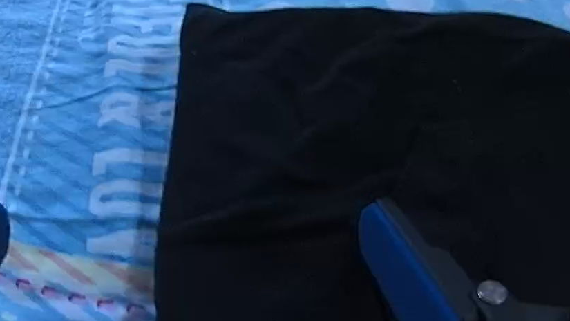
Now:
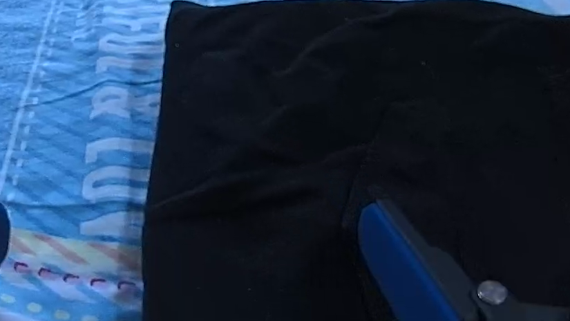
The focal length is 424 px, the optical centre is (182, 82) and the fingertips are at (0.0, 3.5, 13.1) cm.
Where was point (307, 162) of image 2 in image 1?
[336, 187]
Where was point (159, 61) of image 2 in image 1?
[172, 67]
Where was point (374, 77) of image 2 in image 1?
[405, 96]
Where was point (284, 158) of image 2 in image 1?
[312, 182]
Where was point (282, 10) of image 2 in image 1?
[308, 20]
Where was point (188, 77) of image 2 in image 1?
[205, 87]
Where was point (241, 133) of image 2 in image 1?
[266, 153]
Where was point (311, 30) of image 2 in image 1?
[339, 42]
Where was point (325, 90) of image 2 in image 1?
[354, 108]
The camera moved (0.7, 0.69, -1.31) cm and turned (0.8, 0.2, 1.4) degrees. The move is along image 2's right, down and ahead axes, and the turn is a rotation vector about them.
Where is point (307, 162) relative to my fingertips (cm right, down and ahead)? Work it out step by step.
In image 1: (336, 187)
Lens distortion: too large to triangulate
Depth by eye ≈ 14.3 cm
Right of the camera ≈ 4.4 cm
Down from the camera ≈ 2.8 cm
Offset = (right, down, depth) - fingertips = (4.4, 2.8, 14.3) - (0.0, 3.5, 13.1) = (4.4, -0.7, 1.2) cm
Would the fingertips close on that exact spot? maybe
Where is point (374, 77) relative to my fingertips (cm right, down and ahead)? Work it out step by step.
In image 1: (405, 96)
Lens distortion: too large to triangulate
Depth by eye ≈ 15.5 cm
Right of the camera ≈ 7.6 cm
Down from the camera ≈ -0.2 cm
Offset = (right, down, depth) - fingertips = (7.6, -0.2, 15.5) - (0.0, 3.5, 13.1) = (7.6, -3.7, 2.4) cm
Would the fingertips close on that exact spot? no
